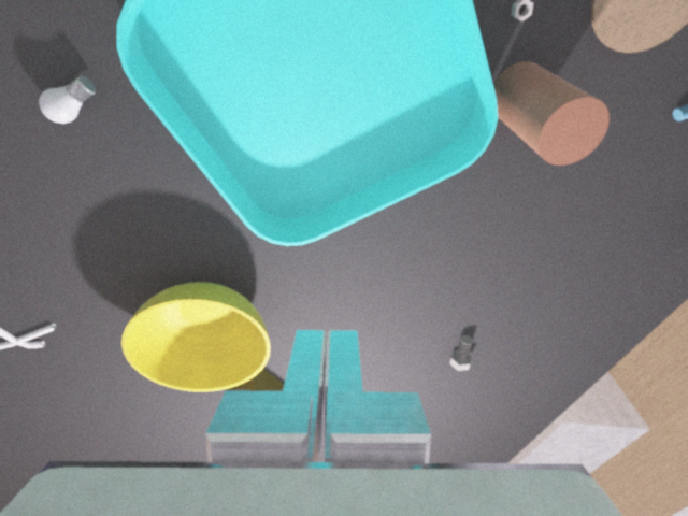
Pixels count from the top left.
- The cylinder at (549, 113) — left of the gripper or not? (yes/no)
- No
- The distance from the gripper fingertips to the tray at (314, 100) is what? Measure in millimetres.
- Approximately 267 mm
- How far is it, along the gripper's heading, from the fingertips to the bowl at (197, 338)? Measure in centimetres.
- Approximately 33.5 cm
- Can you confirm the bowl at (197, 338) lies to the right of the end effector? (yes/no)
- No
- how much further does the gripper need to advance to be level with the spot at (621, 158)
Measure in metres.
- Approximately 0.308 m
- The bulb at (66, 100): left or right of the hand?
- Left
